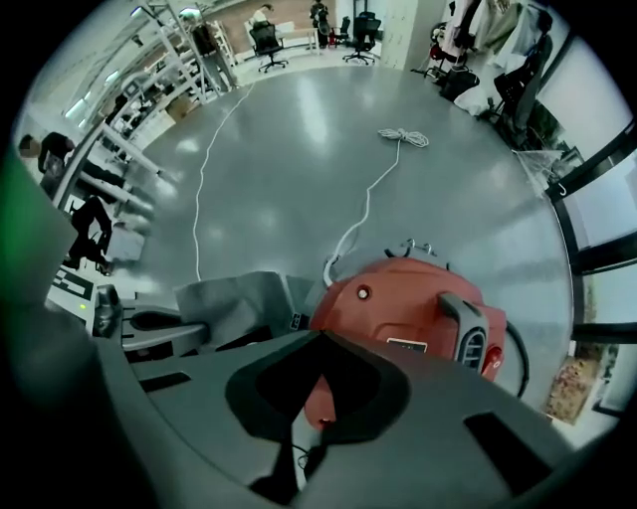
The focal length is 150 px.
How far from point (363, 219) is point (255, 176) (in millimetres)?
582

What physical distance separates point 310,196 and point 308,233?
0.17 meters

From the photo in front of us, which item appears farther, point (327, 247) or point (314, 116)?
point (314, 116)

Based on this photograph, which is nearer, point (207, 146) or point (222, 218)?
point (222, 218)

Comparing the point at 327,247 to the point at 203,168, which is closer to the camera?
the point at 327,247

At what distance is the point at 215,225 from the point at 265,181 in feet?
1.08

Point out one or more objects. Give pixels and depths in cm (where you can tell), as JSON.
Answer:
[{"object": "coil", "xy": [404, 136], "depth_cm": 64.4}, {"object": "red housing", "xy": [408, 297]}]

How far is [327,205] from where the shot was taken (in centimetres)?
60.5

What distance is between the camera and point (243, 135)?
2.562ft

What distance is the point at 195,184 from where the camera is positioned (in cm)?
73.8

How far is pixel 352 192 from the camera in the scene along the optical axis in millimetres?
609

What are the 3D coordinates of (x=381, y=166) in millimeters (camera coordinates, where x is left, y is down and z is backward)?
(-284, -430, -630)

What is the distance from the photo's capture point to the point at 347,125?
71.5cm

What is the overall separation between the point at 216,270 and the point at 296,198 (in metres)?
0.49

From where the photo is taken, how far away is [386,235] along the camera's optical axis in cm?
55.8

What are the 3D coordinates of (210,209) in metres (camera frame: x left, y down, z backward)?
(0.598, -0.250, -0.673)

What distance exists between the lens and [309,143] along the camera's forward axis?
0.70 meters

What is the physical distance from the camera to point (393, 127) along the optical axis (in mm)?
696
